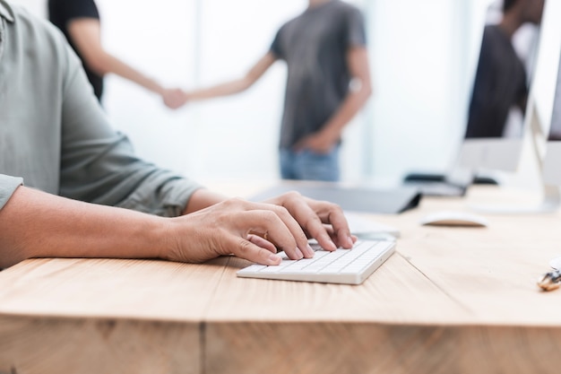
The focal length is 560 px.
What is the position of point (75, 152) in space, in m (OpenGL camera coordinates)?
(-0.35, 0.06, -0.95)

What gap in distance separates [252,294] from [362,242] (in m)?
0.31

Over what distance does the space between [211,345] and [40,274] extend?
0.24 meters

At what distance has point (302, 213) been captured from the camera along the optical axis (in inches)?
27.9

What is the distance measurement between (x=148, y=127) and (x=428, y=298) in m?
3.60

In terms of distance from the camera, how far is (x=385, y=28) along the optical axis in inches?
149

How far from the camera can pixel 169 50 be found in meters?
3.84

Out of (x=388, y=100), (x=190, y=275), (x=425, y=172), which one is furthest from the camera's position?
(x=388, y=100)

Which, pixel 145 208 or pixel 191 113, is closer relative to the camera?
pixel 145 208

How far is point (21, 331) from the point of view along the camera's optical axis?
1.31ft

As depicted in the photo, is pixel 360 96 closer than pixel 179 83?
Yes

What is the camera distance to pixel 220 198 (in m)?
0.86

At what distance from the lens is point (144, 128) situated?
387cm

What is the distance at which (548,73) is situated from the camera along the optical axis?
2.00m

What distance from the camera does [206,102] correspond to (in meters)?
3.90

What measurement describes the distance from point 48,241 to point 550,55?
197cm

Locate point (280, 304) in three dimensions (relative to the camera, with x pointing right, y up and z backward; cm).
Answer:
(0, -9, -44)

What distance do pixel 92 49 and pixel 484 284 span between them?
176cm

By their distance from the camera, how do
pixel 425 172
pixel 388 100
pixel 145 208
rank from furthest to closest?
1. pixel 388 100
2. pixel 425 172
3. pixel 145 208

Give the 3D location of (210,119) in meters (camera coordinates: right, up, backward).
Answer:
(-0.49, 0.47, -3.89)

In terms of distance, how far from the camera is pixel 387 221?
3.47ft

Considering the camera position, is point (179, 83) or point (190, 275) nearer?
point (190, 275)

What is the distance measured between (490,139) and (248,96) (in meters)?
2.55
